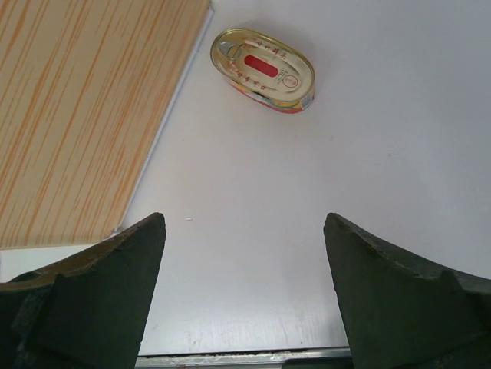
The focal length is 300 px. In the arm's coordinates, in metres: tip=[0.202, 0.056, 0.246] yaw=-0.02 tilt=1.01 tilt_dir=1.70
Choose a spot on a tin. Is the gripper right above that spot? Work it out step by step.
Tin: at (268, 71)
Spot straight below the gripper: (289, 215)
Gap right in the image ≈ -0.020 m
Gap up in the image ≈ 0.179 m
Image right, in the arm's axes = (cos(yaw), sin(yaw)) = (cos(-0.02), sin(-0.02)) = (1.000, -0.020)
Image up, in the arm's axes = (-sin(yaw), cos(yaw)) = (0.020, 1.000)
Move = gap right · image right + gap up · image up = -0.020 · (1.000, -0.020) + 0.179 · (0.020, 1.000) = (-0.016, 0.179) m
New position = tip + move = (0.202, 0.056) + (-0.016, 0.179) = (0.186, 0.235) m
Length of the move = √((-0.016)² + 0.179²) = 0.180 m
Lined up (within 0.02 m)? 0.180 ≥ 0.02, so no
